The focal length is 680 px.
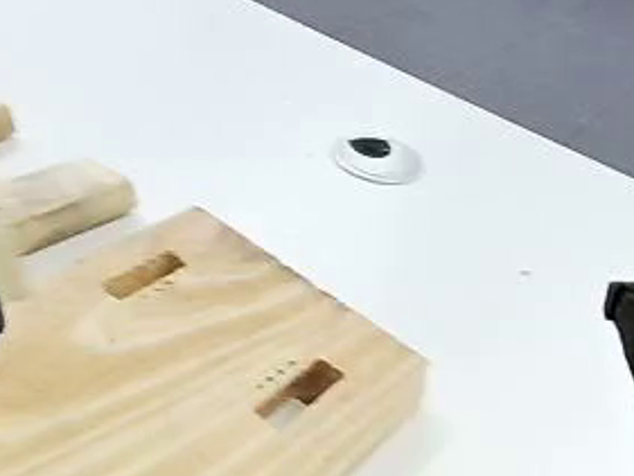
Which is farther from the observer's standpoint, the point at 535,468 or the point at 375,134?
the point at 375,134

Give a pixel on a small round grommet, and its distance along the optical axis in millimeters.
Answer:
(377, 156), 430 millimeters

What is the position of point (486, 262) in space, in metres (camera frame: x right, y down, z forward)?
(0.090, 0.013, 0.362)

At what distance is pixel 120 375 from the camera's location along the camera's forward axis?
0.757 feet

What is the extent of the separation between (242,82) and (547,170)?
21.7 centimetres

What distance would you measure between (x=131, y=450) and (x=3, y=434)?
0.039 m

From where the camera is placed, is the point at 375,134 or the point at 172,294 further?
the point at 375,134

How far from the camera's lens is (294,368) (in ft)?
0.800

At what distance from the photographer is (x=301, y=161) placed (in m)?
0.416

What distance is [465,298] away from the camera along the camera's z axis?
13.27 inches

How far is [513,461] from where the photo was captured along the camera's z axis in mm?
263

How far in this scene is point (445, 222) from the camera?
38.6 cm

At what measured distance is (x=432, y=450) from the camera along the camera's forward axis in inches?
10.32

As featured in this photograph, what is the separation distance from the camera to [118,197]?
34.3 cm

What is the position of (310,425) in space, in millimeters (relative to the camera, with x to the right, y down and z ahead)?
(-2, 62, 228)

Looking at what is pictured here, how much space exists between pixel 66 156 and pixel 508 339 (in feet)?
0.845

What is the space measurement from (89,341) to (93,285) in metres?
0.028

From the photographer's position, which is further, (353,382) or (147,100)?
(147,100)
